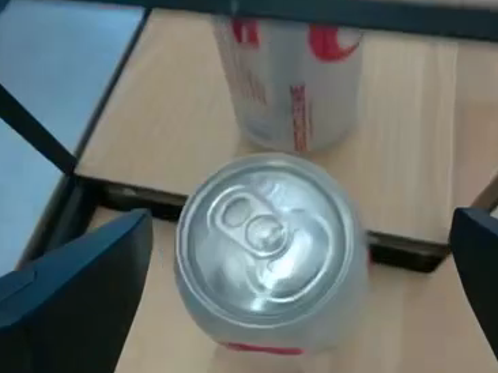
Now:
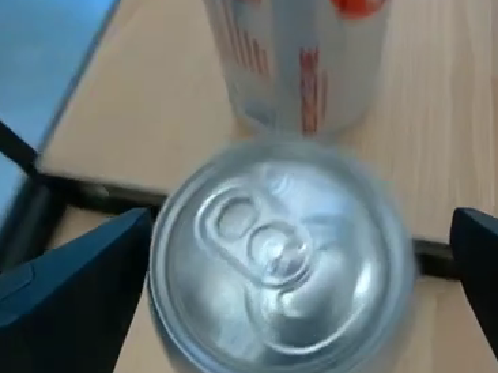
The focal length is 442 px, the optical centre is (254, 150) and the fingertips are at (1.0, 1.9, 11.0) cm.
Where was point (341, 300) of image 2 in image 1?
[310, 265]
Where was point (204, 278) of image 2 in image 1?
[216, 253]
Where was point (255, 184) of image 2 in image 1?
[250, 188]
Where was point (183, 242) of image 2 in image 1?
[199, 229]
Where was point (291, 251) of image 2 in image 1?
[275, 234]
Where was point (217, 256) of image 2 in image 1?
[223, 238]
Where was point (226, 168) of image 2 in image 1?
[229, 177]
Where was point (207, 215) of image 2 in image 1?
[216, 211]
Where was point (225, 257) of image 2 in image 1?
[229, 239]
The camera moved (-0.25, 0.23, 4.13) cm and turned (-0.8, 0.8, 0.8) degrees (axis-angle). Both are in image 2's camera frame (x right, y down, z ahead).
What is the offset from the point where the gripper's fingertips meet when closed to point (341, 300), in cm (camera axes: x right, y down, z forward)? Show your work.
Same point in image 1: (310, 265)
Lens distortion: small
Corrected for the turn = (310, 265) rotated by (0.8, -0.8, -0.8) degrees = (305, 258)
Shift in y = 258 - 300 = -42 px
Pixels from centre = 258 - 150 = 108 px
Depth = (focal length * move down - pixels from centre * move ahead) / shift = (442 * 0.23 - 108 * 4.13) / (-42) = (101.66 - 446.04) / (-42) = -344.38 / (-42) = 8.2 cm
Right of the camera = (x - centre x) * depth / focal length = (341 - 254) * 8.2 / 442 = 1.6 cm
Down from the camera = (y - centre y) * depth / focal length = (300 - 150) * 8.2 / 442 = 2.8 cm
From the fingertips = (right, down, depth) - fingertips = (1.6, 2.8, 8.2) - (1.0, 1.9, 11.0) = (0.6, 0.9, -2.8) cm
Between the fingers? maybe
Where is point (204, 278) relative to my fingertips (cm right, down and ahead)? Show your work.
Same point in image 1: (216, 253)
Lens distortion: small
Corrected for the turn = (216, 253) rotated by (0.8, -0.8, -0.8) degrees = (211, 247)
Shift in y = 247 - 278 = -31 px
Pixels from centre = 247 - 150 = 97 px
Depth = (focal length * move down - pixels from centre * move ahead) / shift = (442 * 0.23 - 97 * 4.13) / (-31) = (101.66 - 400.61) / (-31) = -298.95 / (-31) = 9.6 cm
Right of the camera = (x - centre x) * depth / focal length = (204 - 254) * 9.6 / 442 = -1.1 cm
Down from the camera = (y - centre y) * depth / focal length = (278 - 150) * 9.6 / 442 = 2.8 cm
From the fingertips = (right, down, depth) - fingertips = (-1.1, 2.8, 9.6) - (1.0, 1.9, 11.0) = (-2.1, 0.9, -1.4) cm
Between the fingers? maybe
